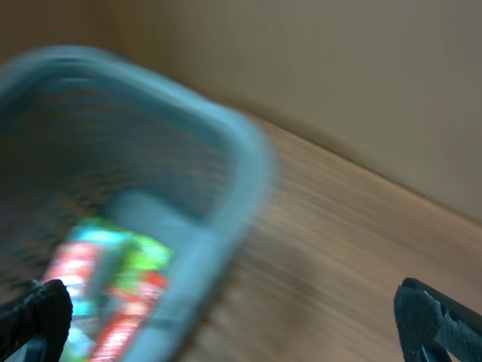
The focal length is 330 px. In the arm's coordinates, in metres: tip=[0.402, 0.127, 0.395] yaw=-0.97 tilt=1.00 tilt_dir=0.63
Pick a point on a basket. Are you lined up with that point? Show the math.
Basket: pixel (76, 139)
Going straight down, the gripper lands at: (246, 359)
Error right in the image ≈ -0.222 m
Error up in the image ≈ 0.251 m
Image right, in the arm's axes = (cos(yaw), sin(yaw)) = (cos(-0.97), sin(-0.97)) = (0.565, -0.825)
Image up, in the arm's axes = (-sin(yaw), cos(yaw)) = (0.825, 0.565)
Move = error right × image right + error up × image up = -0.222 × (0.565, -0.825) + 0.251 × (0.825, 0.565) = (0.082, 0.325) m
Goal = tip + move = (0.402, 0.127) + (0.082, 0.325) = (0.484, 0.452) m
Length of the move = √(0.082² + 0.325²) = 0.335 m
Lined up (within 0.02 m)? 0.335 ≥ 0.02, so no
